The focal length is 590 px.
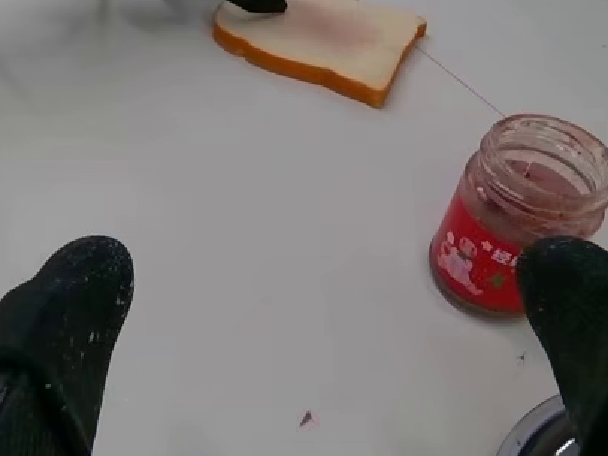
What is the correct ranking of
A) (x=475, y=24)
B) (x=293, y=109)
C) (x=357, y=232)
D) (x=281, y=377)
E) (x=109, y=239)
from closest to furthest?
(x=109, y=239)
(x=281, y=377)
(x=357, y=232)
(x=293, y=109)
(x=475, y=24)

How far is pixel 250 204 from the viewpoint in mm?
302

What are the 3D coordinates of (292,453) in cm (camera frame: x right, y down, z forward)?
(-0.5, 8.6, 22.7)

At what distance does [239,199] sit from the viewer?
0.302 m

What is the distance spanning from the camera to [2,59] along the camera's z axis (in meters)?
0.353

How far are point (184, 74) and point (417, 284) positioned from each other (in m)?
0.197

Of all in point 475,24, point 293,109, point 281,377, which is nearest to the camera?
point 281,377

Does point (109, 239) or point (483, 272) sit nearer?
point (109, 239)

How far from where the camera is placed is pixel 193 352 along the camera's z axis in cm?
24.3

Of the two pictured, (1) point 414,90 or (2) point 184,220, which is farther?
(1) point 414,90

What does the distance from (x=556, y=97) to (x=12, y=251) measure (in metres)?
0.352

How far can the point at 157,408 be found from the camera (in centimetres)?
22.6

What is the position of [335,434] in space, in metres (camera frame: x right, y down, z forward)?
(0.012, 0.081, 0.235)

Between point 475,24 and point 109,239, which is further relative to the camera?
point 475,24

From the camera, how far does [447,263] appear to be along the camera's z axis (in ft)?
0.922

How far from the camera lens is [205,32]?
40.1 cm

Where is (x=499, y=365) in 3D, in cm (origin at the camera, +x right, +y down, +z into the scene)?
(8.6, 6.1, 26.7)

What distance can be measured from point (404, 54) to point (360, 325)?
0.728 feet

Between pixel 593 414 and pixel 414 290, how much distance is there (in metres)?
0.205

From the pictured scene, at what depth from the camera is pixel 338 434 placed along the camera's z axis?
235 millimetres

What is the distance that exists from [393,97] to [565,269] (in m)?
0.305

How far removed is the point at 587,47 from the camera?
0.459m
